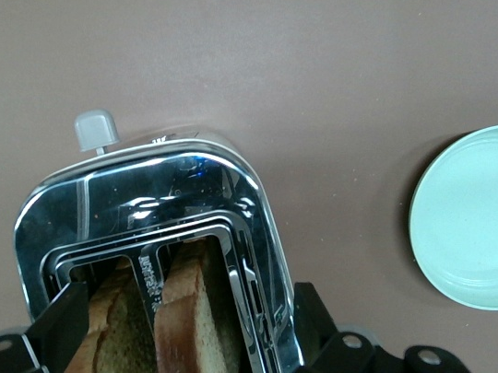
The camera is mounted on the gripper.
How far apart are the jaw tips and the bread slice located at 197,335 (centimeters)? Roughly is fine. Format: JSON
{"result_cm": 3}
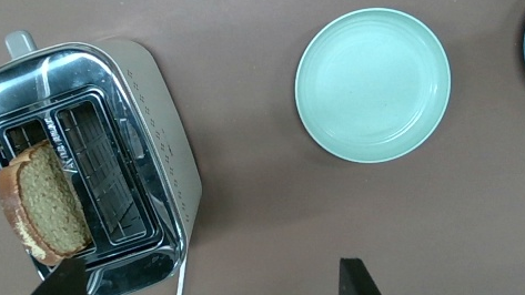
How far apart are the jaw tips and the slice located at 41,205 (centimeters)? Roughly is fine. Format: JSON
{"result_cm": 27}
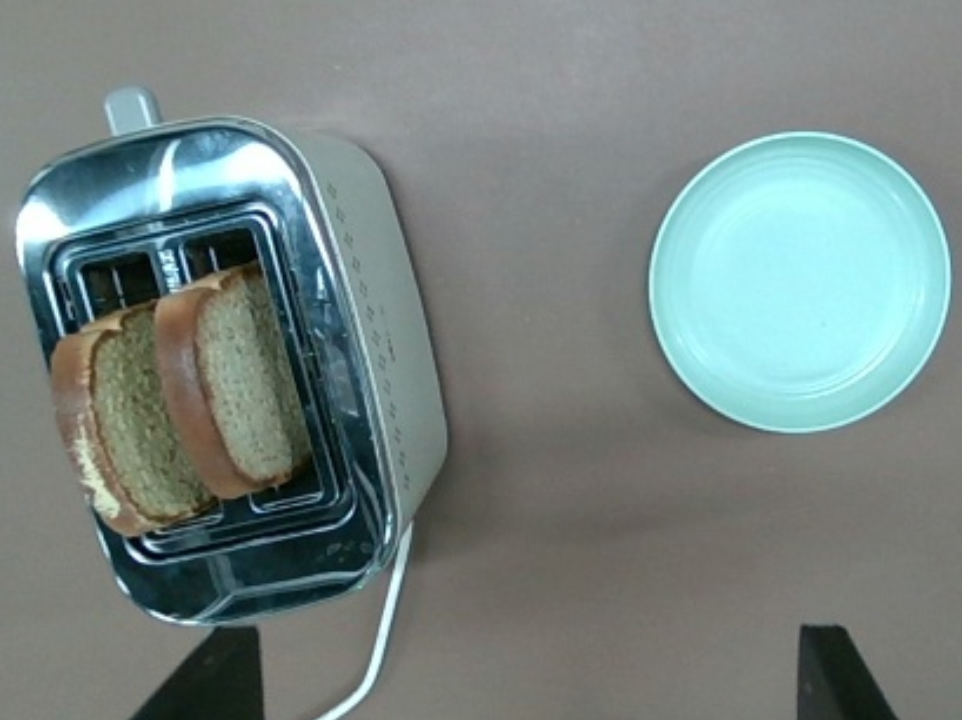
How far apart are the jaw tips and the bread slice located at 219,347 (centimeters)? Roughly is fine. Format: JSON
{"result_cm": 30}
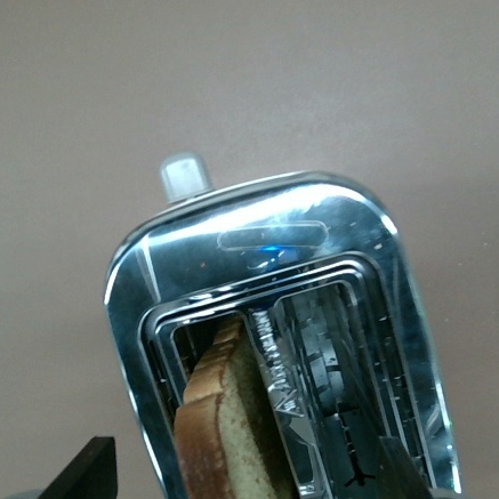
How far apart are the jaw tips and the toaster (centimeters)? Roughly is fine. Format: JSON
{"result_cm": 9}
